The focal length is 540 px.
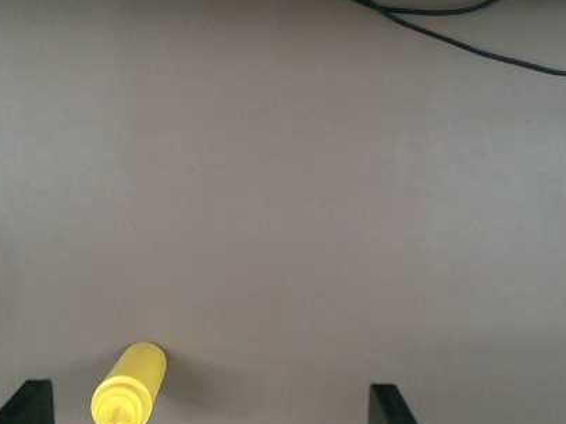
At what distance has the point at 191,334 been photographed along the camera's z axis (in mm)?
564

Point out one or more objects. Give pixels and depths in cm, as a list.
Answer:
- yellow squeeze bottle (130, 387): 42.2 cm

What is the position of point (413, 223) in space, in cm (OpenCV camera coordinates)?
(13.9, 1.2, 58.5)

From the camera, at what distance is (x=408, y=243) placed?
1.917ft

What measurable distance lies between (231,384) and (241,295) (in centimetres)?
9.4

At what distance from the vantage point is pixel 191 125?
567 mm

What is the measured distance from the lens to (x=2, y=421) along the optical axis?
122 mm

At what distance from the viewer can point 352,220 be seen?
1.903ft

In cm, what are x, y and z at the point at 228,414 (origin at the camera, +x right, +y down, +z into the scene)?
(-5.8, 21.3, 56.6)

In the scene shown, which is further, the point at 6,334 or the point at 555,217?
the point at 555,217

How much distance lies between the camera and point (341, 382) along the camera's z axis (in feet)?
1.89

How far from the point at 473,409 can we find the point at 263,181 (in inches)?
12.98

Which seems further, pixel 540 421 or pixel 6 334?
pixel 540 421

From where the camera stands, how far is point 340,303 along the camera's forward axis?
1.893 feet

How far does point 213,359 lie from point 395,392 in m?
0.45

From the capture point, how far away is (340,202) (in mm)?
579

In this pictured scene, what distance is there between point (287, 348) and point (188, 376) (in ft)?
0.35
